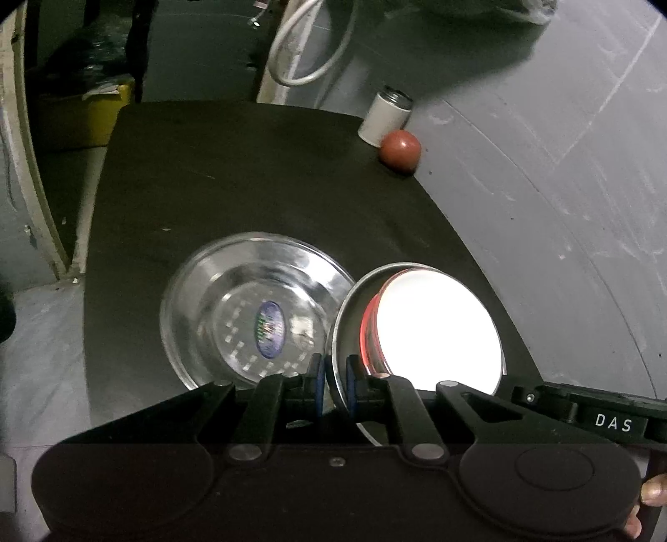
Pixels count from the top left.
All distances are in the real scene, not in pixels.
Please give distance of pixel [239, 291] from pixel [216, 275]. Reply in plain English.
The straight-line distance between pixel [239, 291] and pixel [216, 275] is 0.024m.
Please give distance of pixel [360, 75] from pixel [351, 233]. Reply in plain English.
The straight-line distance between pixel [360, 75] and pixel [351, 233] is 0.469m.
Please give distance of pixel [269, 137] from pixel [314, 119]. Reply in plain English.
The straight-line distance between pixel [269, 137] and pixel [314, 119] is 0.131m.
If I'm looking through this camera, how far away is pixel [239, 291]? Reply in plain English.
Pixel [239, 291] sits 0.254m from the camera.
Estimate the depth separation of pixel [360, 75] relative to pixel [216, 275]. Reply in plain English.
Pixel [360, 75] sits deeper in the scene than pixel [216, 275], by 0.345m.
